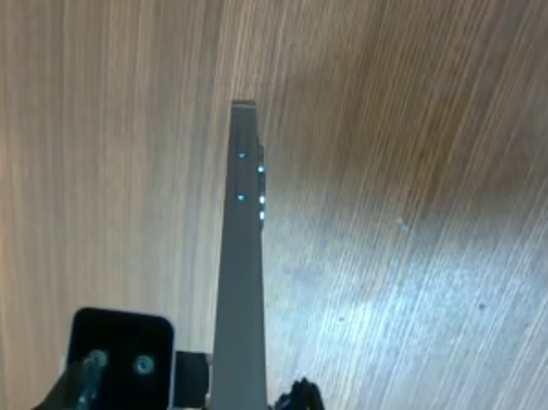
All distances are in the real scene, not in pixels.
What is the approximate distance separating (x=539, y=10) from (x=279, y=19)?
0.143 meters

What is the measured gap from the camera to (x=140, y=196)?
1.536 ft

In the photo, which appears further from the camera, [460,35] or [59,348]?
[59,348]

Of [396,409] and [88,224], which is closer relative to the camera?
[396,409]

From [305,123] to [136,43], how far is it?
0.458ft

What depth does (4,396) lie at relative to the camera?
0.683 meters

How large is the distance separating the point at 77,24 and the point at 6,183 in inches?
7.38

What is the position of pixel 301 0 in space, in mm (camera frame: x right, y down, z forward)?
(15, -120, 355)

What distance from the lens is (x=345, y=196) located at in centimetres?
38.3

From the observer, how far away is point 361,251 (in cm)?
39.0

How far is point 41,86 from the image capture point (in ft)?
1.575

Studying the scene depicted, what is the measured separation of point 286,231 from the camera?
413 millimetres

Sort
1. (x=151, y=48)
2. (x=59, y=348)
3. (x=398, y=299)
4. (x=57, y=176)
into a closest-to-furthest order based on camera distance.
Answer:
(x=398, y=299) < (x=151, y=48) < (x=57, y=176) < (x=59, y=348)

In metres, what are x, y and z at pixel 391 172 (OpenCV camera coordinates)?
(0.069, -0.019, 0.363)

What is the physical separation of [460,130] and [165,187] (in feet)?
0.725

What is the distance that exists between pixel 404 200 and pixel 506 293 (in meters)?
0.080

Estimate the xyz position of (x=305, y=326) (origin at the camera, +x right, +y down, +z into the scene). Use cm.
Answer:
(2.2, 8.9, 43.3)

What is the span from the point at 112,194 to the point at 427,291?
0.851 feet

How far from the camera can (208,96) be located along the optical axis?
40.7 cm

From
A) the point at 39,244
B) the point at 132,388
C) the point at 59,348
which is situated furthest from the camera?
the point at 59,348

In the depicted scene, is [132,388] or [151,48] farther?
[151,48]

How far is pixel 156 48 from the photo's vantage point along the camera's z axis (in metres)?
0.414

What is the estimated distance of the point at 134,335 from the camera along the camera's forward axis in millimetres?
237
